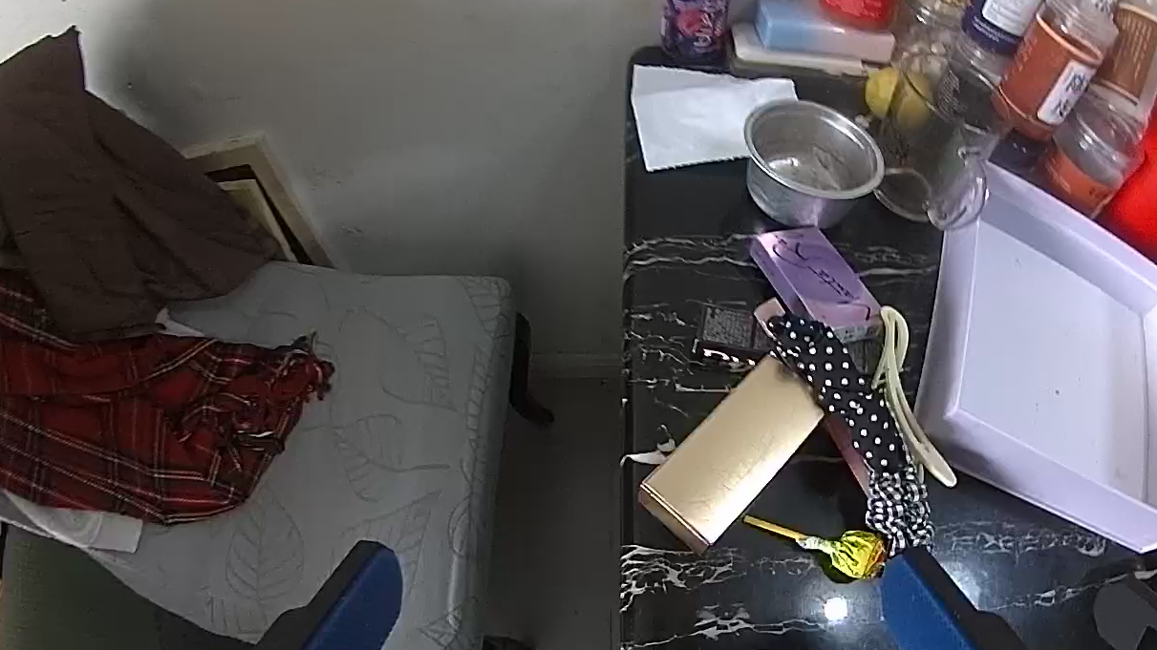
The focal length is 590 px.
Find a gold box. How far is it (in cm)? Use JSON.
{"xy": [731, 456], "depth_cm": 27.9}
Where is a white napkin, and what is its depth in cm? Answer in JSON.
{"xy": [688, 115], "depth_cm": 41.9}
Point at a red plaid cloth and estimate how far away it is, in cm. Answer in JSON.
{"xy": [162, 430], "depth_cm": 48.6}
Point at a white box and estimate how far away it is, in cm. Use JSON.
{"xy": [1113, 391], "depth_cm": 34.1}
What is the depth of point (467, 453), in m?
0.61
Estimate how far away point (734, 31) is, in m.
0.46
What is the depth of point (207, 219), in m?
0.53
